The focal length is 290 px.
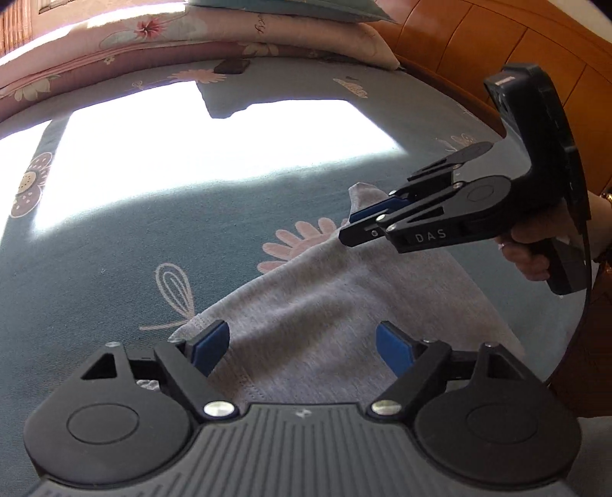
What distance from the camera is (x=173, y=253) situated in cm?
24.5

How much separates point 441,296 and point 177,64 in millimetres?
866

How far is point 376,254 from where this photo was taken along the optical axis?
0.26 meters

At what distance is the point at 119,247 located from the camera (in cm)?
23.5

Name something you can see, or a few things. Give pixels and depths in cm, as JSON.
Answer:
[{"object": "teal floral bedspread", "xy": [153, 237], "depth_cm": 25.1}]

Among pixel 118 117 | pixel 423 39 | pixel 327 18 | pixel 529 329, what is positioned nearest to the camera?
pixel 529 329

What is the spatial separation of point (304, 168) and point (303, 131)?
0.368 ft

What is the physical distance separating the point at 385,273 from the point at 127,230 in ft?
0.83

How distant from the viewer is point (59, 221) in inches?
9.33

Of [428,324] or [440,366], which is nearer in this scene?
[440,366]

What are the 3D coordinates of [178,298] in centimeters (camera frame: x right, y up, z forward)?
(-10.3, -3.2, 22.0)

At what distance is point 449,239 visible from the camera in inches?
5.85

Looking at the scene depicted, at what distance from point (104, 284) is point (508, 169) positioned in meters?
0.32

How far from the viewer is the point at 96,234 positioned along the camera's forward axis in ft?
0.78

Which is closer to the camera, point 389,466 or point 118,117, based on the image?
point 389,466

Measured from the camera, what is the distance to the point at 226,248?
0.860 feet

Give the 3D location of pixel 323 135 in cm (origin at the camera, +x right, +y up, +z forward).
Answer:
(3.4, 20.3, 43.8)

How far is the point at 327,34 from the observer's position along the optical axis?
730mm
